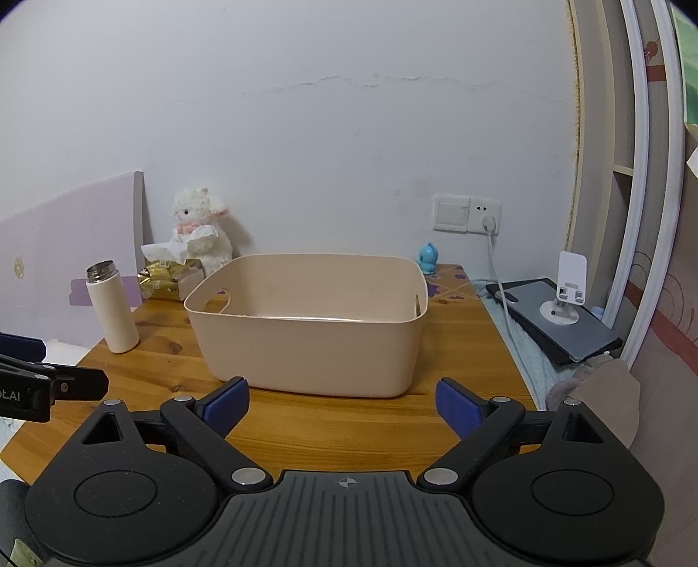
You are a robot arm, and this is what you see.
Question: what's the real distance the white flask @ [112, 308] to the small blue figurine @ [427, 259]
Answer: around 64.1 cm

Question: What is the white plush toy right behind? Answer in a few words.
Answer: the gold tissue pack

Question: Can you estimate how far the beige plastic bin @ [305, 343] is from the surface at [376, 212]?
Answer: around 51.1 cm

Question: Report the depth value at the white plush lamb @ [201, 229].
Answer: around 68.1 cm

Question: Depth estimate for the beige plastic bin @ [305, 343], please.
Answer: around 33.6 cm

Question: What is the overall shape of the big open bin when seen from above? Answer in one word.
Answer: rectangular

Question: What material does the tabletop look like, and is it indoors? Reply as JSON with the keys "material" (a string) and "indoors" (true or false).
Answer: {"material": "wood", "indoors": true}

